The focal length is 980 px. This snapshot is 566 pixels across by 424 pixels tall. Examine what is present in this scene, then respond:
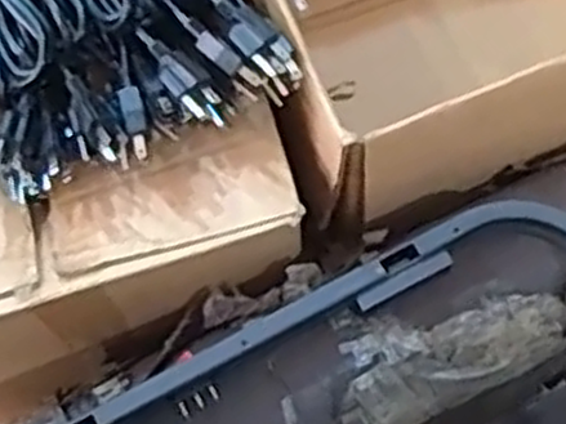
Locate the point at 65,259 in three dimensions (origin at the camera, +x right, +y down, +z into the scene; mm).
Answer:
(-146, 32, 661)

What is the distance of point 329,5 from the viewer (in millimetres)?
976

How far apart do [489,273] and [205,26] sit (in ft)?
0.852

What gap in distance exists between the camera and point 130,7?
0.665 m

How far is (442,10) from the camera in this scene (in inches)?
38.89

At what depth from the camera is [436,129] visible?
0.651 m

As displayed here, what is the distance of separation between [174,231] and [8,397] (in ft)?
0.685

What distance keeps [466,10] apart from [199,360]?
0.519 metres

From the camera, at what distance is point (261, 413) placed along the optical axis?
0.666 meters

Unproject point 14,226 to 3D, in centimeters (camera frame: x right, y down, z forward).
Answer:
(-18.6, 0.9, 68.0)

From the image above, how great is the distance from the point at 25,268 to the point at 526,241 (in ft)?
1.127

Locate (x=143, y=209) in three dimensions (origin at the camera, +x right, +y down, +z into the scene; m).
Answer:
(-0.096, -0.002, 0.676)

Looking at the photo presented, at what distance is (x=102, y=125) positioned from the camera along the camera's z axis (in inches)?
25.40

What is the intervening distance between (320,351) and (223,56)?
0.209m

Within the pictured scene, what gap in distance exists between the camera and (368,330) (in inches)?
26.55

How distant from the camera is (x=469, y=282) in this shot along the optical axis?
0.687 metres

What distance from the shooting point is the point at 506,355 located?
0.683 m
